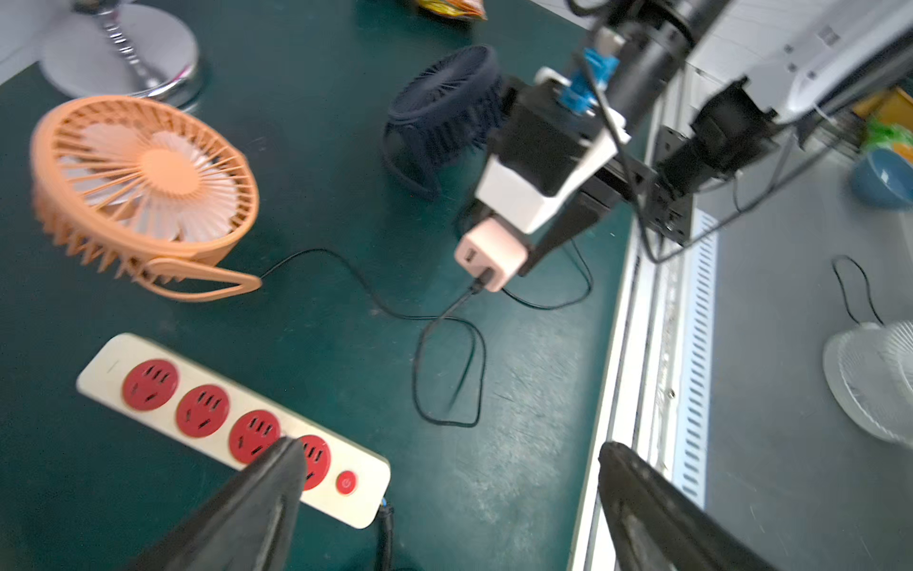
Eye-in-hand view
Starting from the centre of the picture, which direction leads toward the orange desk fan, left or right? Left
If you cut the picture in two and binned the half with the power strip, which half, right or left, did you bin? Left
